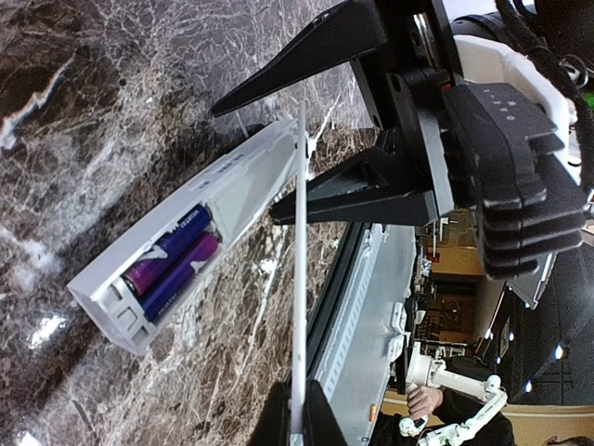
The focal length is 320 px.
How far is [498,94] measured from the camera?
0.209 ft

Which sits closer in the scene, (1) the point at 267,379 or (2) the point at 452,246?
(1) the point at 267,379

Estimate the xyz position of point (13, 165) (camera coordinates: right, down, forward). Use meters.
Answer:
(-0.084, -0.018, 0.071)

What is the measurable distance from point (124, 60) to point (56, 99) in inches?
1.34

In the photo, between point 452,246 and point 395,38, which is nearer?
point 395,38

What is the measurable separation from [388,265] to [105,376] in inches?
19.95

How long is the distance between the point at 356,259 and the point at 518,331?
5.340 meters

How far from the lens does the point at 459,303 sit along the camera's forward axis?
4.584m

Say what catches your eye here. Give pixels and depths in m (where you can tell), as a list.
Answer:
- thin white cover (301, 279)
- remote (232, 186): 0.133 m

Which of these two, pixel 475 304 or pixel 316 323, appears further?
pixel 475 304

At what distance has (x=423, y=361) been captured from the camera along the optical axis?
2.943ft

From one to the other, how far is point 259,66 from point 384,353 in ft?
1.921

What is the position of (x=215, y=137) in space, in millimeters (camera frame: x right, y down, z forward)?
(-37, -44, 155)

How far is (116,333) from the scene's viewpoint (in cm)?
8.9

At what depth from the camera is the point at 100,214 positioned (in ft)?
0.334

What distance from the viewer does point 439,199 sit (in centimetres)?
13.5

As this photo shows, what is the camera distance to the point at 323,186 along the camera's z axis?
16.9cm

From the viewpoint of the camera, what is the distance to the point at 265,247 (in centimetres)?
20.1
